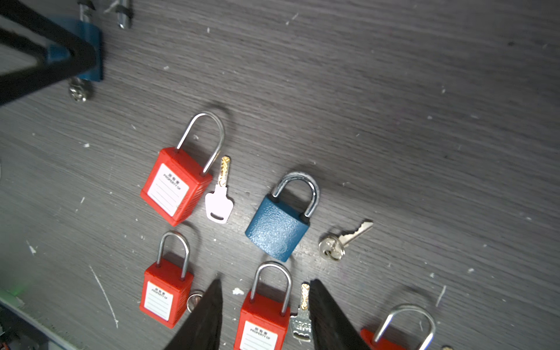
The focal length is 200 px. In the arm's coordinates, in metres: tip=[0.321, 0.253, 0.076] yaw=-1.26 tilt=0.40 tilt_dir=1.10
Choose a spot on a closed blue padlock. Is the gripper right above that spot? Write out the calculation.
Closed blue padlock: at (277, 227)
Spot straight below the gripper: (286, 238)
Error right in the image: about -0.006 m
Error up in the image: about 0.008 m
Image right, in the arm's axes = (cos(yaw), sin(yaw)) = (cos(-1.26), sin(-1.26)) = (0.306, -0.952)
Image up, in the arm's axes = (-sin(yaw), cos(yaw)) = (0.952, 0.306)
Move = error right * image right + error up * image up = -0.006 * (0.306, -0.952) + 0.008 * (0.952, 0.306) = (0.006, 0.008) m
New position = tip + move = (0.321, 0.253) + (0.006, 0.008) = (0.327, 0.261) m
Distance to move = sqrt(0.006^2 + 0.008^2) = 0.010 m
Lined up (within 0.02 m)? 0.010 < 0.02, so yes
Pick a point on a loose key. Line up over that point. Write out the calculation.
Loose key: at (345, 239)
Spot straight below the gripper: (286, 238)
Error right in the image: about 0.041 m
Error up in the image: about -0.001 m
Image right, in the arm's axes = (cos(yaw), sin(yaw)) = (cos(-1.26), sin(-1.26)) = (0.306, -0.952)
Image up, in the arm's axes = (-sin(yaw), cos(yaw)) = (0.952, 0.306)
Move = error right * image right + error up * image up = 0.041 * (0.306, -0.952) + (-0.001) * (0.952, 0.306) = (0.012, -0.039) m
New position = tip + move = (0.321, 0.253) + (0.012, -0.039) = (0.333, 0.214) m
Distance to move = sqrt(0.012^2 + (-0.039)^2) = 0.041 m
Already lined up (within 0.02 m)? 0.041 >= 0.02, so no
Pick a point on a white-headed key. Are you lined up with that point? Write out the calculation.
White-headed key: at (219, 197)
Spot straight below the gripper: (286, 238)
Error right in the image: about -0.057 m
Error up in the image: about 0.022 m
Image right, in the arm's axes = (cos(yaw), sin(yaw)) = (cos(-1.26), sin(-1.26)) = (0.306, -0.952)
Image up, in the arm's axes = (-sin(yaw), cos(yaw)) = (0.952, 0.306)
Move = error right * image right + error up * image up = -0.057 * (0.306, -0.952) + 0.022 * (0.952, 0.306) = (0.004, 0.061) m
New position = tip + move = (0.321, 0.253) + (0.004, 0.061) = (0.325, 0.314) m
Distance to move = sqrt(0.004^2 + 0.061^2) = 0.061 m
Lined up (within 0.02 m)? 0.061 >= 0.02, so no
